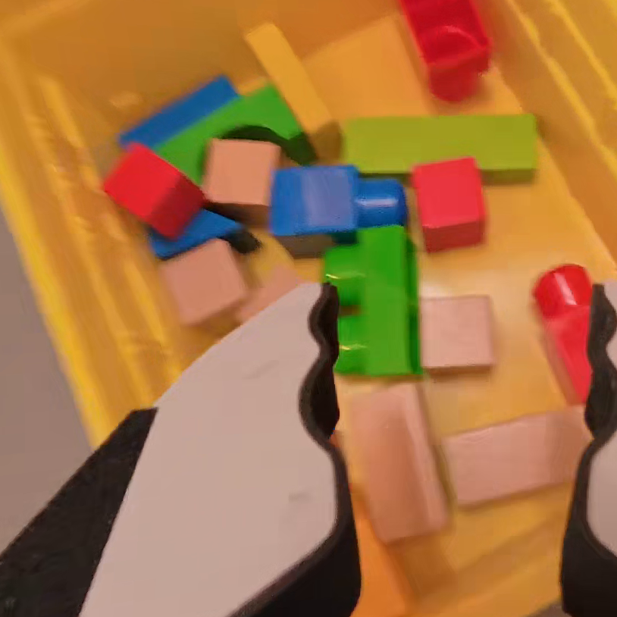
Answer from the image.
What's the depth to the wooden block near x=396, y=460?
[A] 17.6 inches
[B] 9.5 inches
B
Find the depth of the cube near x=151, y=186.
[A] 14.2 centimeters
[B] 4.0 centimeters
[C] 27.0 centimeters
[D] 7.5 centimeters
C
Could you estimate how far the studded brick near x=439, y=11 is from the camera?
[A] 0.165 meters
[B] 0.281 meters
B
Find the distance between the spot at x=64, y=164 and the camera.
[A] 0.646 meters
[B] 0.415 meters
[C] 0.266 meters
C
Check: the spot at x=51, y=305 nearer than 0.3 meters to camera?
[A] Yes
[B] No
A
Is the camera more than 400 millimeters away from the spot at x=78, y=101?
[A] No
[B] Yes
A
